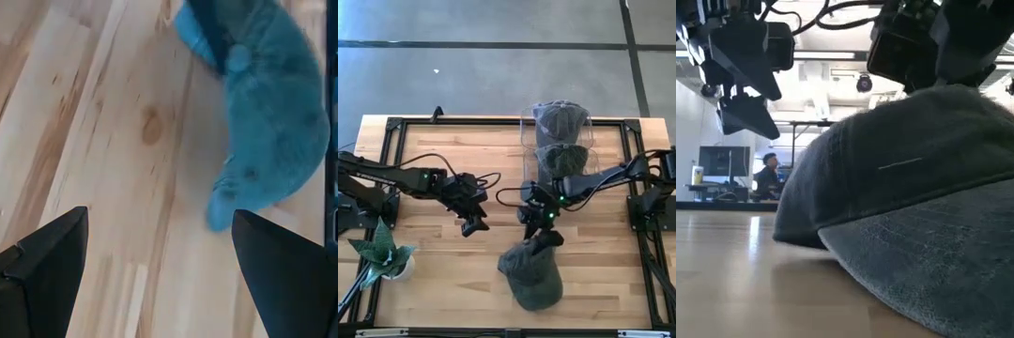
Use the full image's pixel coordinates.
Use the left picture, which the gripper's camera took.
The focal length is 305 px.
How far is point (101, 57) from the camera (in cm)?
24.7
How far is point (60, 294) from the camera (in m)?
0.078
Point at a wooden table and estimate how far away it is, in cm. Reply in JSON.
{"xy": [6, 122], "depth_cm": 20.1}
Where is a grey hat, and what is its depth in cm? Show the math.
Position in the image: (265, 112)
Edges: (227, 114), (328, 118)
Span in pixels = √((328 − 227)² + (118 − 114)²) = 101 px
Real span ≈ 7.0 cm
Depth = focal length × real span ÷ span in pixels = 305 × 7.0 ÷ 101 = 21.1 cm
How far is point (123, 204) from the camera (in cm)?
23.3
